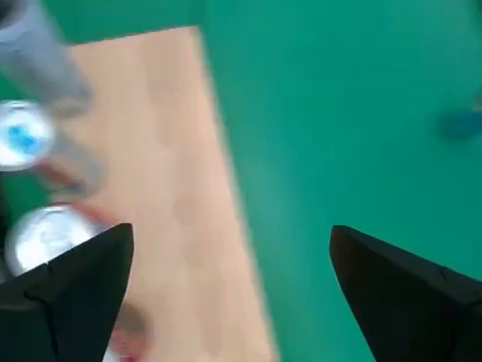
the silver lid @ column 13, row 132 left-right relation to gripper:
left
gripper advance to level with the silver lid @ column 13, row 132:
132 mm
